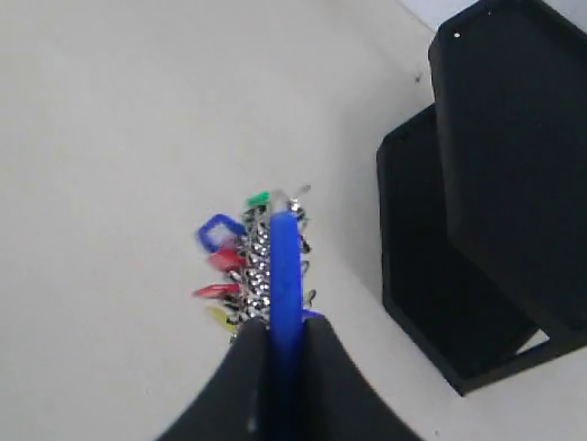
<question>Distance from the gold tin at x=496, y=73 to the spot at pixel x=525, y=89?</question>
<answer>I don't see any gold tin in this image.</answer>
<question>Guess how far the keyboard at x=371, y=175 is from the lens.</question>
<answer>I can't spot any keyboard.</answer>
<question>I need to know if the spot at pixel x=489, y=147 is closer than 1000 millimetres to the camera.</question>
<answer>Yes</answer>
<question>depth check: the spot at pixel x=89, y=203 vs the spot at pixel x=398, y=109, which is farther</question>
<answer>The spot at pixel x=398, y=109</answer>
